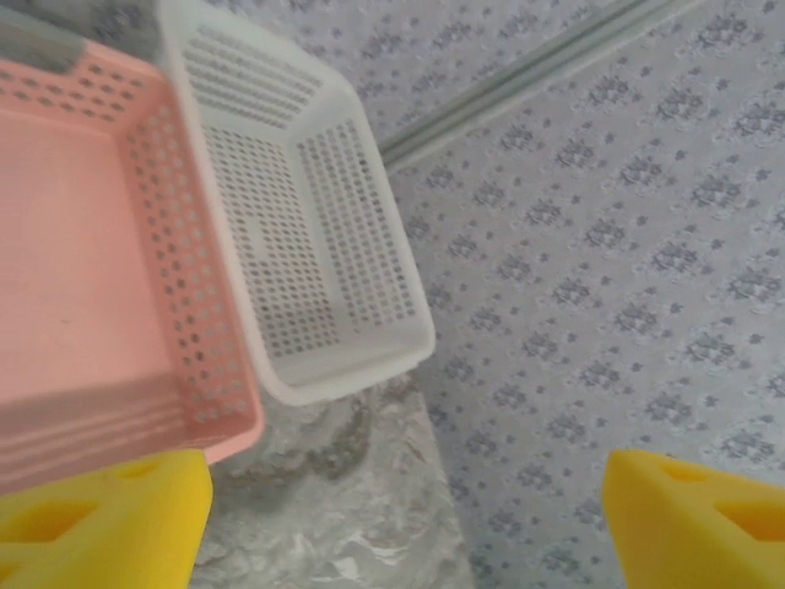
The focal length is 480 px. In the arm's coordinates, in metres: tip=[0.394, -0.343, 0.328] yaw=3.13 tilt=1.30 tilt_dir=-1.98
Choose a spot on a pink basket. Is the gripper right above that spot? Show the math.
Pink basket: at (126, 365)
Going straight down, the gripper lands: left of the image
Offset right in the image ≈ 0.055 m
Offset up in the image ≈ 0.145 m
Image right, in the arm's axes = (cos(yaw), sin(yaw)) = (cos(3.13), sin(3.13)) = (-1.000, 0.012)
Image up, in the arm's axes = (-sin(yaw), cos(yaw)) = (-0.012, -1.000)
Move = offset right × image right + offset up × image up = 0.055 × (-1.000, 0.012) + 0.145 × (-0.012, -1.000) = (-0.057, -0.144) m
Goal = tip + move = (0.394, -0.343) + (-0.057, -0.144) = (0.337, -0.487) m
Length of the move = √((-0.057)² + (-0.144)²) = 0.155 m
Lined up (within 0.02 m)? 0.155 ≥ 0.02, so no
